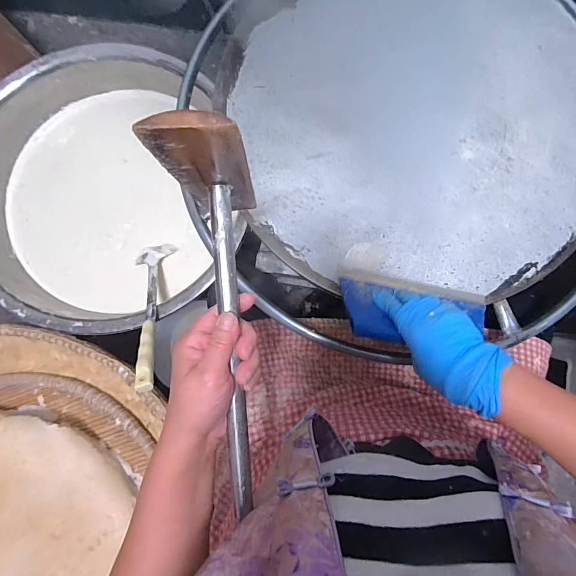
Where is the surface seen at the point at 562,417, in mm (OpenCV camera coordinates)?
(240, 112, 288)

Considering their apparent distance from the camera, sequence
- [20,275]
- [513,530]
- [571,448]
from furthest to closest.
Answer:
[20,275] → [571,448] → [513,530]

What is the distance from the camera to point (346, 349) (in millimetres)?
504

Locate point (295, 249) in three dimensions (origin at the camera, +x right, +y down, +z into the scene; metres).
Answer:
(0.014, -0.054, 0.487)

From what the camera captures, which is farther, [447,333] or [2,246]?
[2,246]

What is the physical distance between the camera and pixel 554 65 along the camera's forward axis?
489 mm

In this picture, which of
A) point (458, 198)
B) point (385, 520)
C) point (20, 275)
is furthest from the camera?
point (20, 275)

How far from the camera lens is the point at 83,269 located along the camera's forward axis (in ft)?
2.50

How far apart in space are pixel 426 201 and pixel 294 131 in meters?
0.21

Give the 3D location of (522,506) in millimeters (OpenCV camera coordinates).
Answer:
(156, 144, 223)

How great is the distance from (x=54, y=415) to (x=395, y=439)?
580 mm

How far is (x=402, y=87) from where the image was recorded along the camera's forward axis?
19.41 inches

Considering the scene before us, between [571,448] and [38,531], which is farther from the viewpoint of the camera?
[38,531]

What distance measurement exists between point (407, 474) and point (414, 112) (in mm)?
460

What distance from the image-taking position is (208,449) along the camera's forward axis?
31.6 centimetres

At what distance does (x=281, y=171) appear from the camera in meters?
0.50

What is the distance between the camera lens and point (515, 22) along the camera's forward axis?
0.50m

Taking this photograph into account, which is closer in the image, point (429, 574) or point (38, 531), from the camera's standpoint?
point (429, 574)

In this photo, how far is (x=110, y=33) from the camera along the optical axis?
3.876 feet

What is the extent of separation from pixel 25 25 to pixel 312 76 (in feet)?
3.78

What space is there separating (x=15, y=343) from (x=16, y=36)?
2.633 feet

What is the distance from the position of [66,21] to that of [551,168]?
141.8cm

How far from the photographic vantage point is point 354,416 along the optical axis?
46.1 centimetres
